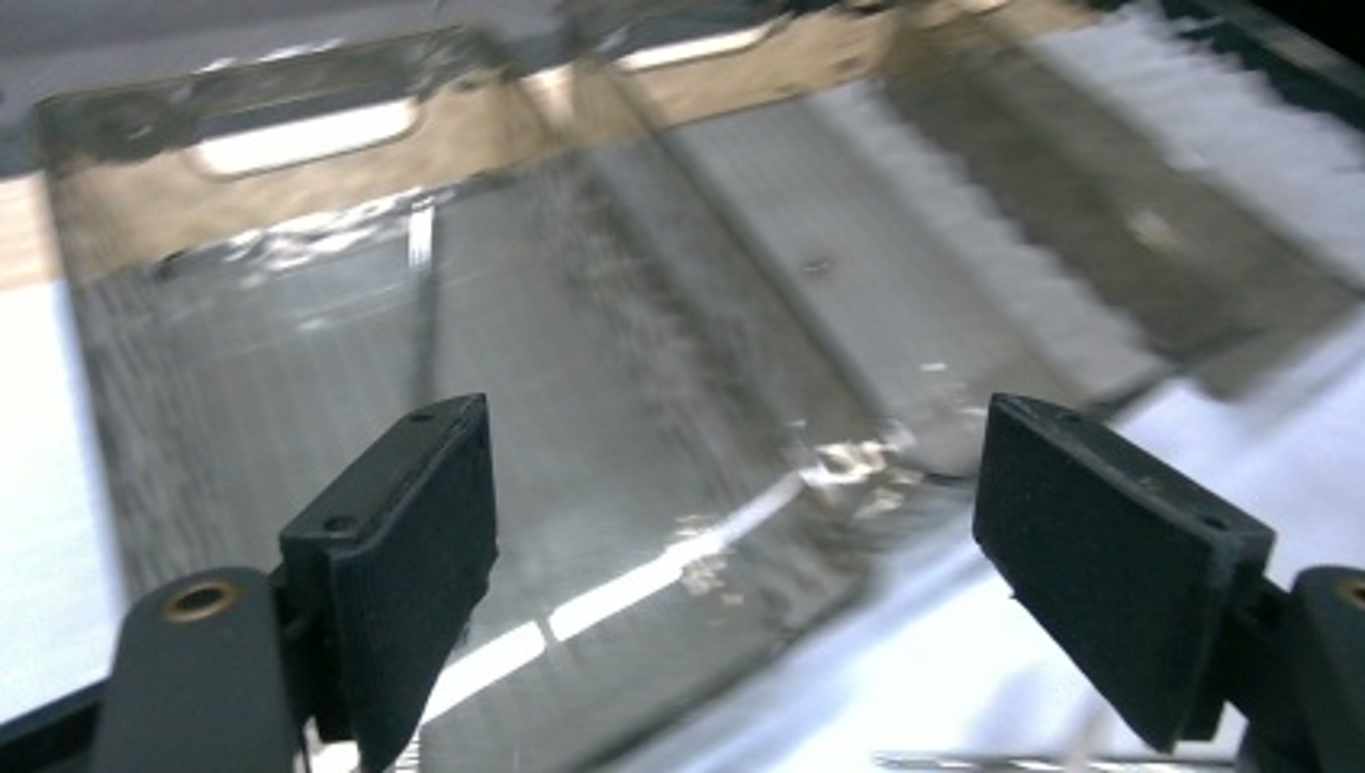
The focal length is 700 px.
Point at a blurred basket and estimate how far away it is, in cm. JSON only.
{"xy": [291, 146], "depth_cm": 28.0}
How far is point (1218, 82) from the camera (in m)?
0.40
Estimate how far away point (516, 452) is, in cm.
25.7
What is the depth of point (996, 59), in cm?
34.5
